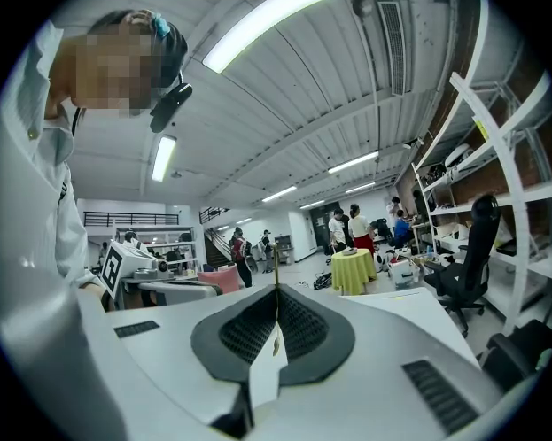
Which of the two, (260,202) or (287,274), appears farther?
(260,202)

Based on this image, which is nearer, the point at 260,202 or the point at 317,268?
the point at 317,268

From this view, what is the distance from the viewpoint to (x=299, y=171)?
11.972 feet

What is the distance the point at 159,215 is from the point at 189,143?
5.144 metres

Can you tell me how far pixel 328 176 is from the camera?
3813 millimetres

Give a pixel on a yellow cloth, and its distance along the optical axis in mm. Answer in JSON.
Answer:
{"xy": [351, 268], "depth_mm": 1648}

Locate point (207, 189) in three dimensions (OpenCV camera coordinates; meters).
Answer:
(-2.025, -0.931, 3.672)

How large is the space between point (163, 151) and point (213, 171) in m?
1.497

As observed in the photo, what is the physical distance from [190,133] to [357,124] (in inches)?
116.04

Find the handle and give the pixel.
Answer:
[276,263]

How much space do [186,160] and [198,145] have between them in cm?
52.9

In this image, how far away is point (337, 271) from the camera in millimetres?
1831

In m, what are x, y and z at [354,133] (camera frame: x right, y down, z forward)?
(1.621, -1.798, 2.223)

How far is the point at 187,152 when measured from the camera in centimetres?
205.7

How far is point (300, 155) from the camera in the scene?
2.892m

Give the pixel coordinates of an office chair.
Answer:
[467, 259]

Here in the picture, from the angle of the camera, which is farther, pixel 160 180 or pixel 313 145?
pixel 313 145

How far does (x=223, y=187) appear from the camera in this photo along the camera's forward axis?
3.461 metres

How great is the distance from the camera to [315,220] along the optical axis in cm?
503.1

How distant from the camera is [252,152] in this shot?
2.537m
